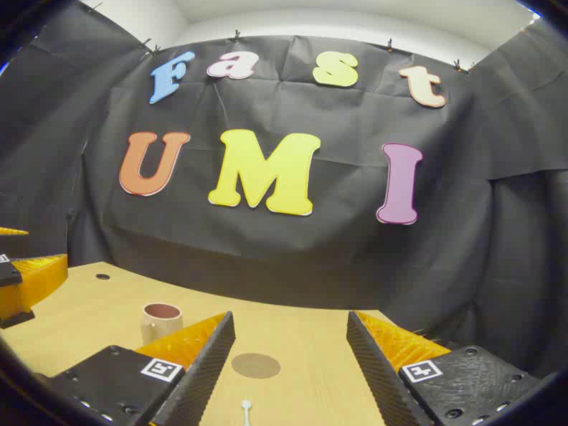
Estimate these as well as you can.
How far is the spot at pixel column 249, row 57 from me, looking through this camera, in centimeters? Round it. 83 cm or so.
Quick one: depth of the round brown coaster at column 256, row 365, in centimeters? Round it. About 35 cm.
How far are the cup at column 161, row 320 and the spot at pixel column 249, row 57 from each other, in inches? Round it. Looks like 46 in.
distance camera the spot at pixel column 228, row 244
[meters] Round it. Maybe 0.72 m.
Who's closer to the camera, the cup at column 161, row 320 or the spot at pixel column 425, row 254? The cup at column 161, row 320, by the look of it.
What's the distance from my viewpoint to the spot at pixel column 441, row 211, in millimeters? Maybe 646 mm.
